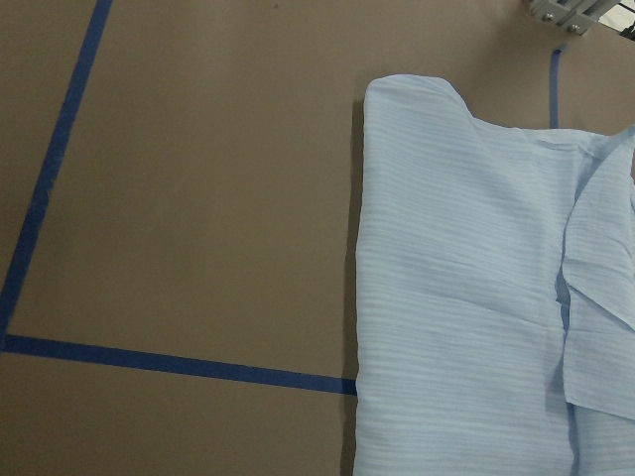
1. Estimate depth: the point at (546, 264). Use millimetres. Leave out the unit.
392
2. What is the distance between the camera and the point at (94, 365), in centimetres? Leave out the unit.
26.9
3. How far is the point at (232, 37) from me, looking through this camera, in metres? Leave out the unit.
0.352
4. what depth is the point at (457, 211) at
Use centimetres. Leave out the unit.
37.5
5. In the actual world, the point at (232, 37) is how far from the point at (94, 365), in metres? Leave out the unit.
0.252
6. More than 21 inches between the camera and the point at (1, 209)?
Nope
